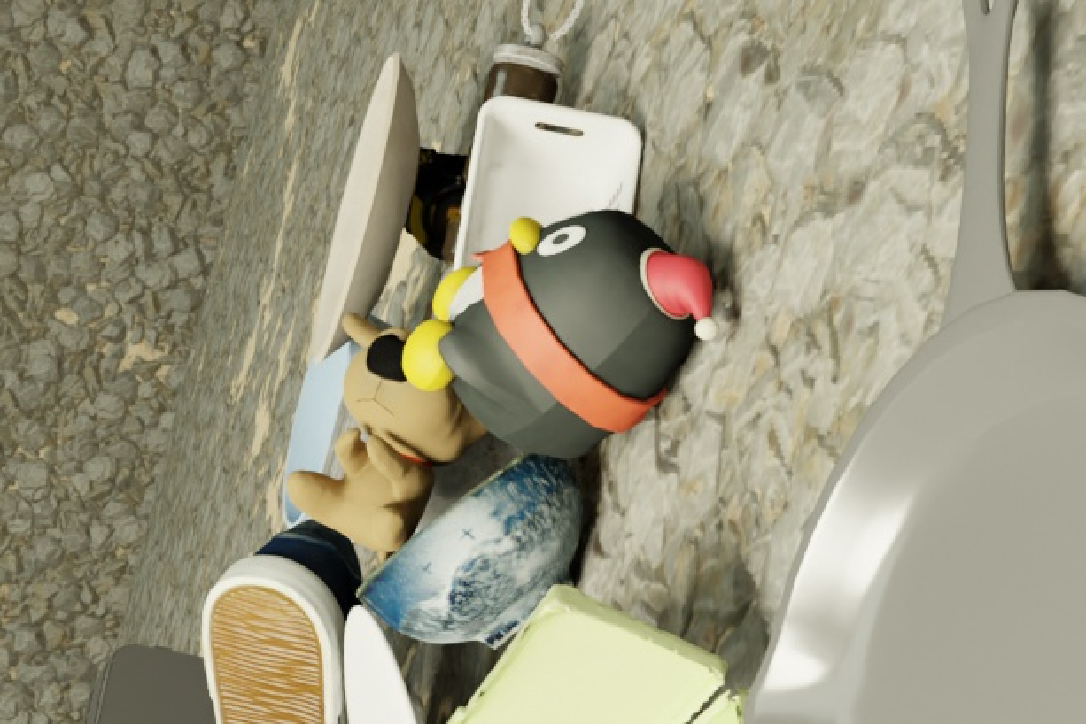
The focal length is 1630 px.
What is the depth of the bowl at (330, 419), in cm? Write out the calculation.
Edges: (338, 346), (303, 524)
Real size ≈ 11.8 cm
Apparent size = √((338 - 303)² + (524 - 346)²) = 181 px
Depth = focal length × real size / apparent size = 1630 × 11.8 / 181 = 106.3 cm
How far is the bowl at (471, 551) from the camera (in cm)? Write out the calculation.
Edges: (570, 463), (401, 634)
Real size ≈ 10.9 cm
Apparent size = √((570 - 401)² + (634 - 463)²) = 240 px
Depth = focal length × real size / apparent size = 1630 × 10.9 / 240 = 74.0 cm
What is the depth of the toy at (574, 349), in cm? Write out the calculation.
Edges: (637, 218), (486, 432)
Real size ≈ 10.9 cm
Apparent size = √((637 - 486)² + (432 - 218)²) = 262 px
Depth = focal length × real size / apparent size = 1630 × 10.9 / 262 = 67.8 cm
